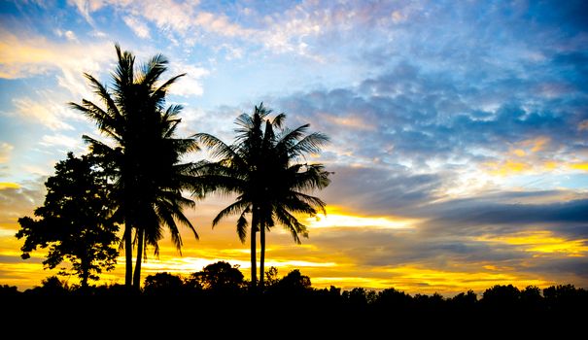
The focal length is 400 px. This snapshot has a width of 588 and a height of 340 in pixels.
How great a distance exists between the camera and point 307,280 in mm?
36844

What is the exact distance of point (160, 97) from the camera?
20875 millimetres

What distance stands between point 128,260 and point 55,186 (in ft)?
24.0

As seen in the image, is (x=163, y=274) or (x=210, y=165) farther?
(x=163, y=274)

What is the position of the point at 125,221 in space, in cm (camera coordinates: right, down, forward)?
(-817, 253, 1922)

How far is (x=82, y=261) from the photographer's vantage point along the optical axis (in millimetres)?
22812

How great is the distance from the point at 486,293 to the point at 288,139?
578 inches

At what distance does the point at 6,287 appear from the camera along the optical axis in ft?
30.2

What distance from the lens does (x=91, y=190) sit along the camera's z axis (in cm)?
2303

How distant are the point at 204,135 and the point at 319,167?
699 centimetres

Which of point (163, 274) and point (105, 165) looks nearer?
point (105, 165)

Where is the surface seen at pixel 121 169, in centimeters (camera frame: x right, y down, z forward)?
(-864, -2, 1988)

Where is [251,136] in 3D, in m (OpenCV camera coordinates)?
(-2.56, -2.01, 23.66)

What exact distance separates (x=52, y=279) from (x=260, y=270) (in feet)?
36.6

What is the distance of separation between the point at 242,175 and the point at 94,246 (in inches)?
377

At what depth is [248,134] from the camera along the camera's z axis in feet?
77.6

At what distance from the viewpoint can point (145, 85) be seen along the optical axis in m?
20.5

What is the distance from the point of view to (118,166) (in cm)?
1986

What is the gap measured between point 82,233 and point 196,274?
12397 mm

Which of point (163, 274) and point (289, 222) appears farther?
point (163, 274)

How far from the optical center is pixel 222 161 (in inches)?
930
